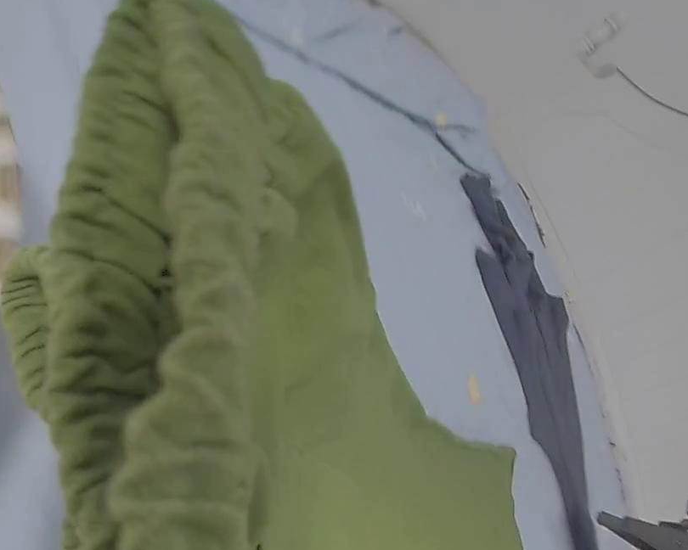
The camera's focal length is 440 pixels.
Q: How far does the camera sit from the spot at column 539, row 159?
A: 1.352 metres
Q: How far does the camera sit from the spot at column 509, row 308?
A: 0.677 metres
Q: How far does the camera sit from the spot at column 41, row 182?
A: 0.211 metres
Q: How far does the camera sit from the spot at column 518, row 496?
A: 0.471 metres
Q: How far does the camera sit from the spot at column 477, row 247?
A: 0.741 metres
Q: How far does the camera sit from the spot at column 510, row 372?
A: 0.599 metres
